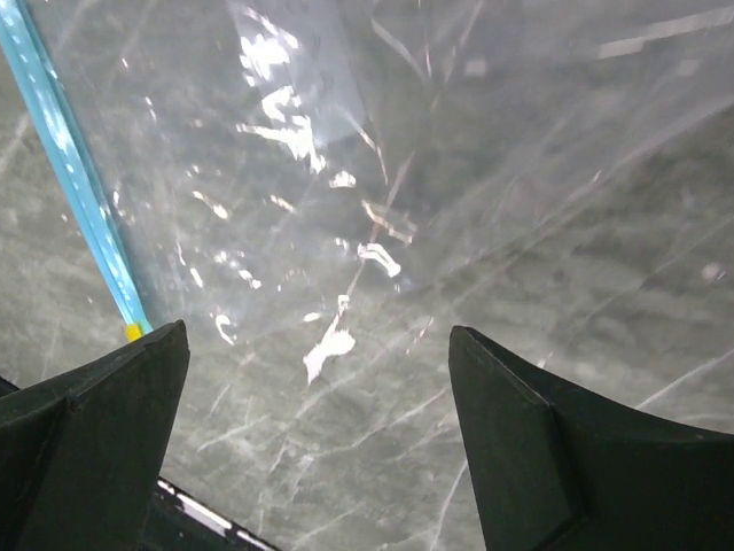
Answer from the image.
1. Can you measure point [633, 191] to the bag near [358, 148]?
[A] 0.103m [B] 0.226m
[A] 0.103m
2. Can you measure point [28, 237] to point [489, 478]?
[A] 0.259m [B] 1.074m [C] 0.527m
[A] 0.259m
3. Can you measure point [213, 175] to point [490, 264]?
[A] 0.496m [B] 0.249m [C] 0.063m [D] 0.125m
[D] 0.125m
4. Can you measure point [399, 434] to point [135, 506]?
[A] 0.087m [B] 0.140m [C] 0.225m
[B] 0.140m
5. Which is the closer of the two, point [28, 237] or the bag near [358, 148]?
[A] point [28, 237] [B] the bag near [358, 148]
[B] the bag near [358, 148]
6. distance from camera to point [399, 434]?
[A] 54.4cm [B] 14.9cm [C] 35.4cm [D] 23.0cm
[D] 23.0cm
